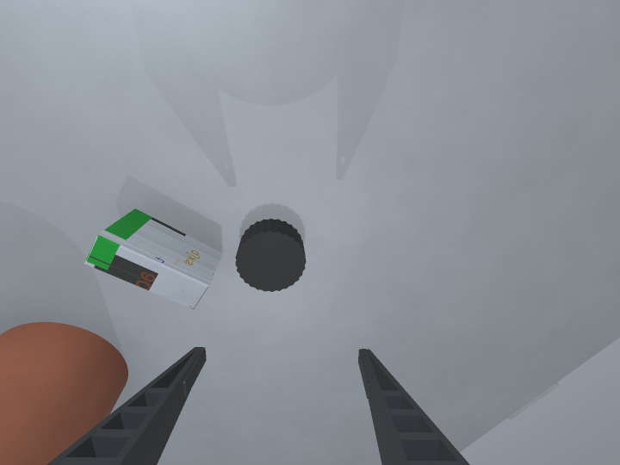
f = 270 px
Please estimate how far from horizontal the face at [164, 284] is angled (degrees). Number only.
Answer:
0
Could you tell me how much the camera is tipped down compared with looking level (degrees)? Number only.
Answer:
65
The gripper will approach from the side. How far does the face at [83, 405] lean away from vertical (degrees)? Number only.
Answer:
1
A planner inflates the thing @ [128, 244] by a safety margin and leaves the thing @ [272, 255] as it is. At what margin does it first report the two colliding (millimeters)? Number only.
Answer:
12
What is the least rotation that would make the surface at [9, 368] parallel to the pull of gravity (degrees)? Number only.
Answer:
1
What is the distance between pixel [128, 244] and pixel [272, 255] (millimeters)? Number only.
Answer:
77
